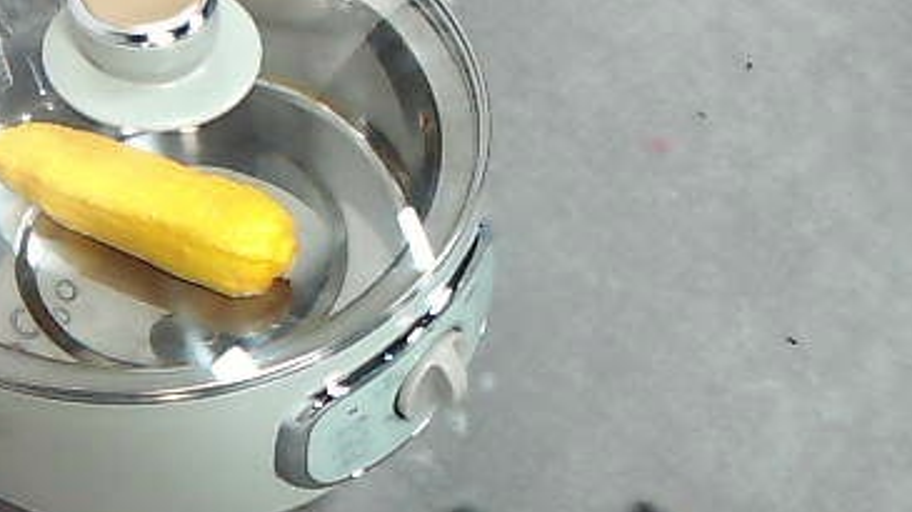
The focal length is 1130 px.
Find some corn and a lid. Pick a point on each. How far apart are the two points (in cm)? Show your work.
Corn: at (213, 231), depth ≈ 45.4 cm
Lid: at (208, 23), depth ≈ 37.3 cm
Offset in the image plane ≈ 6.6 cm
Depth offset = 45.4 - 37.3 = 8.1 cm
Total distance = sqrt(offset in the image plane^2 + depth offset^2) = sqrt(6.6^2 + 8.1^2) = 10.4 cm
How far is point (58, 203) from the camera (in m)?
0.457
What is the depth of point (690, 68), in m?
0.654
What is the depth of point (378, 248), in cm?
50.3
